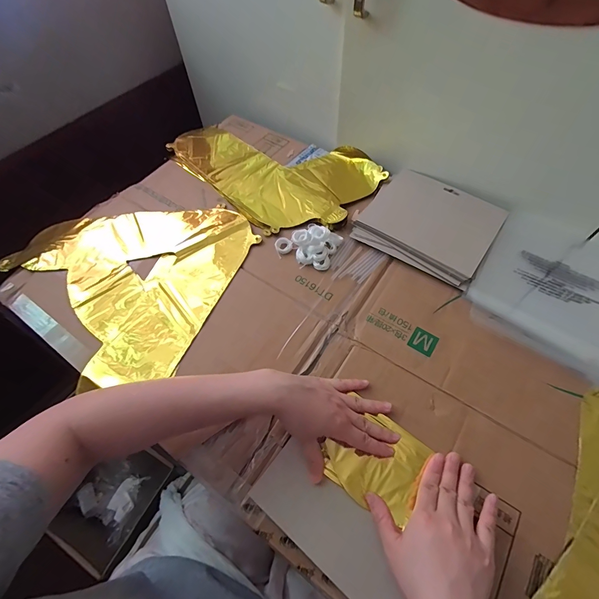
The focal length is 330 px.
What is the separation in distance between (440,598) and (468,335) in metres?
0.289

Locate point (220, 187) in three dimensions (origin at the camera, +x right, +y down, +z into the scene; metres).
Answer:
(-0.149, -0.210, 0.613)

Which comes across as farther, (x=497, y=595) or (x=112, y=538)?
(x=112, y=538)

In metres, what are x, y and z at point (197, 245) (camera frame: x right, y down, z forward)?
(-0.167, -0.089, 0.533)

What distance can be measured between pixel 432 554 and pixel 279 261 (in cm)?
39.8

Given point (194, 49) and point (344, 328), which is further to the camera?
point (194, 49)

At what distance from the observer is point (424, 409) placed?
40.0cm

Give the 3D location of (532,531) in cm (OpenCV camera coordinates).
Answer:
(23.9, 23.8, 33.4)

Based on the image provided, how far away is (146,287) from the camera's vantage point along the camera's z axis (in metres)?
0.498

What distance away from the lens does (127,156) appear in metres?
0.810

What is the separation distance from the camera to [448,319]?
45.9 cm

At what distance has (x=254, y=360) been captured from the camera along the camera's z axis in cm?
43.1

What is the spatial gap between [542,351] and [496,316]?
2.74 inches

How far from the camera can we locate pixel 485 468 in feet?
1.194

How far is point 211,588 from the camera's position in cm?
39.5

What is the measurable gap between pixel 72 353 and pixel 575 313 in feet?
2.497

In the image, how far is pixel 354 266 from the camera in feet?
1.671

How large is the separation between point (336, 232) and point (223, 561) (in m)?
0.509

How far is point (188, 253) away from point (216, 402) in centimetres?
28.7

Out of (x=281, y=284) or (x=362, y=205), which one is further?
(x=362, y=205)

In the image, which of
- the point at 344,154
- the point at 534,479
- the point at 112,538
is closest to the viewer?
the point at 534,479

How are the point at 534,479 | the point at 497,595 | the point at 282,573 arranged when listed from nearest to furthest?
the point at 497,595
the point at 534,479
the point at 282,573

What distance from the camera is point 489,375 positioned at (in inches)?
16.38
